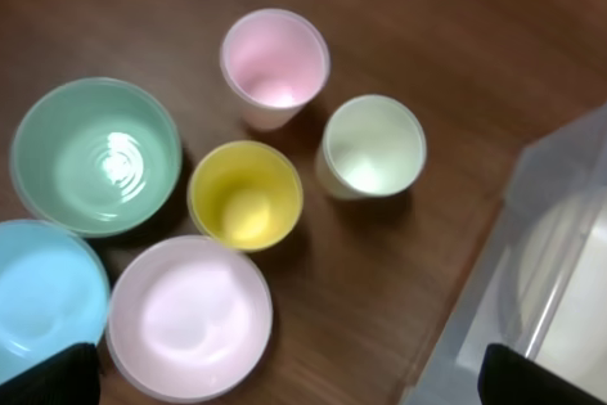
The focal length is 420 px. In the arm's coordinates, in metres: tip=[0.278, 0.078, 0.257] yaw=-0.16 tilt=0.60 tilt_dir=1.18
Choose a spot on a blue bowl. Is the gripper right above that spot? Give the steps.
Blue bowl: at (16, 304)
Going straight down, the gripper lands at: (241, 294)
Error right in the image ≈ -0.181 m
Error up in the image ≈ -0.009 m
Image right, in the arm's axes = (cos(yaw), sin(yaw)) = (cos(-0.16), sin(-0.16)) = (0.987, -0.159)
Image up, in the arm's axes = (-sin(yaw), cos(yaw)) = (0.159, 0.987)
Move = error right * image right + error up * image up = -0.181 * (0.987, -0.159) + (-0.009) * (0.159, 0.987) = (-0.180, 0.020) m
New position = tip + move = (0.278, 0.078) + (-0.180, 0.020) = (0.098, 0.098) m
Length of the move = sqrt((-0.180)^2 + 0.020^2) = 0.181 m
Lined up (within 0.02 m)? 0.181 >= 0.02, so no
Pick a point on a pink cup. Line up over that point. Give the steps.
Pink cup: at (273, 49)
Going straight down, the gripper lands at: (241, 294)
Error right in the image ≈ 0.019 m
Error up in the image ≈ 0.206 m
Image right, in the arm's axes = (cos(yaw), sin(yaw)) = (cos(-0.16), sin(-0.16)) = (0.987, -0.159)
Image up, in the arm's axes = (-sin(yaw), cos(yaw)) = (0.159, 0.987)
Move = error right * image right + error up * image up = 0.019 * (0.987, -0.159) + 0.206 * (0.159, 0.987) = (0.052, 0.200) m
New position = tip + move = (0.278, 0.078) + (0.052, 0.200) = (0.330, 0.278) m
Length of the move = sqrt(0.052^2 + 0.200^2) = 0.207 m
Lined up to begin with (within 0.02 m)? 0.207 >= 0.02, so no
